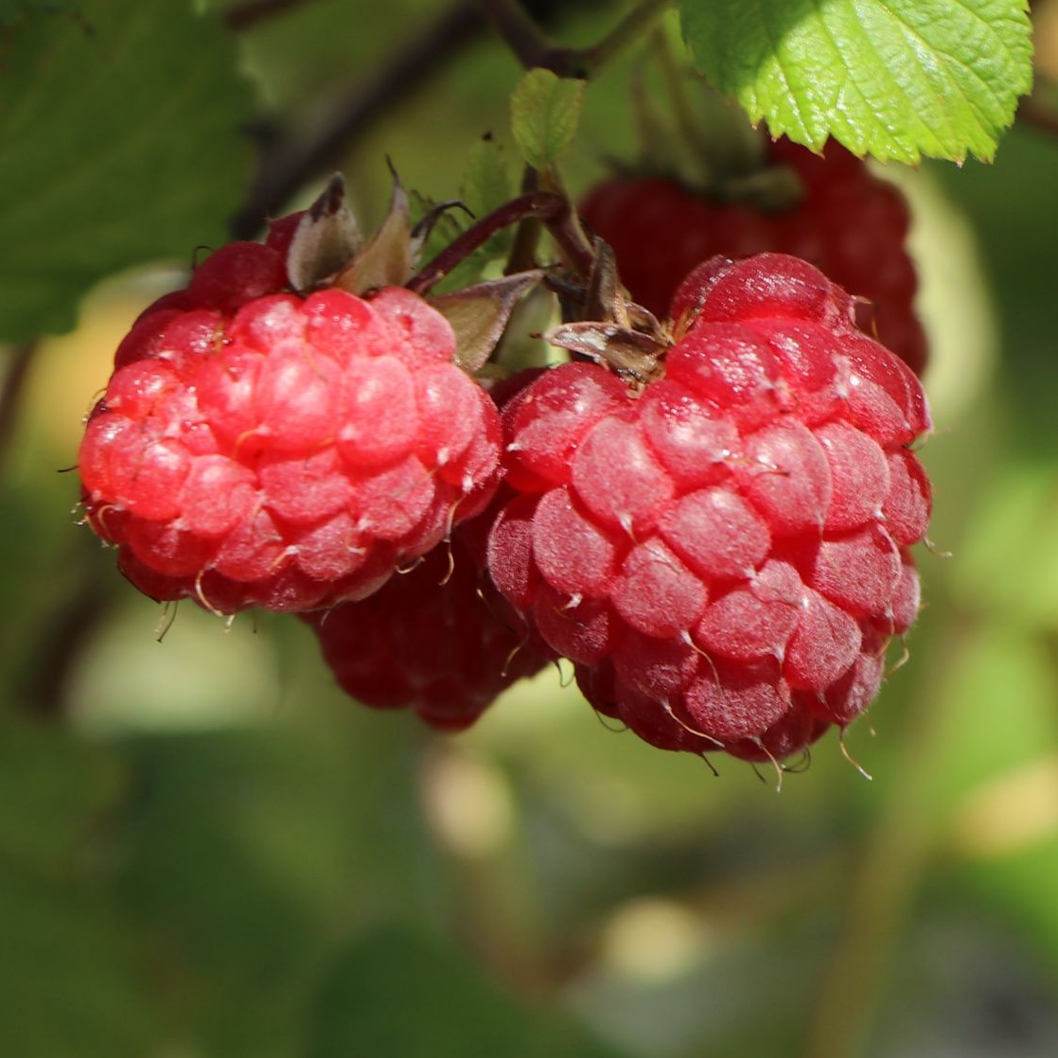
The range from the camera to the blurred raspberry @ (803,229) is 12 centimetres.
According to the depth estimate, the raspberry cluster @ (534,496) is 10 centimetres from the camera.
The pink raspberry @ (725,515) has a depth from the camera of 10 centimetres.
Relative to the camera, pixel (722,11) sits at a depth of 10 centimetres.
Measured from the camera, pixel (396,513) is 10 centimetres away.
